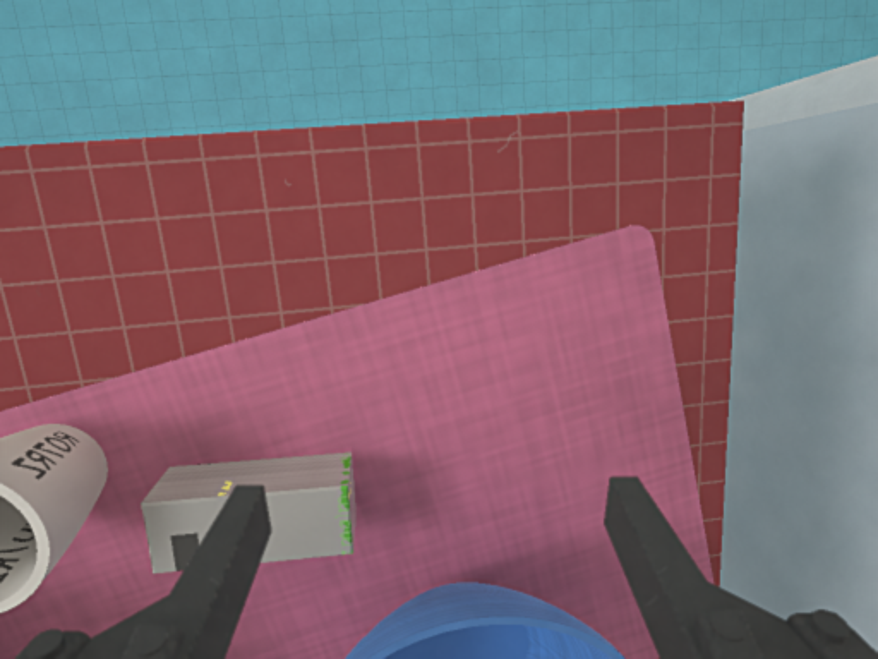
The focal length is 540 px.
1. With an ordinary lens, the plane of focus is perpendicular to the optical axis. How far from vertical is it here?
Approx. 76°.
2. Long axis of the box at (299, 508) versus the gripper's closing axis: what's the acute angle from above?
Approx. 1°.
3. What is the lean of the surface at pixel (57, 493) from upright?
Approx. 5°.
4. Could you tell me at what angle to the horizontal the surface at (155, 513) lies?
Approx. 1°.
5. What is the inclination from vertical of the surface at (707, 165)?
Approx. 90°.
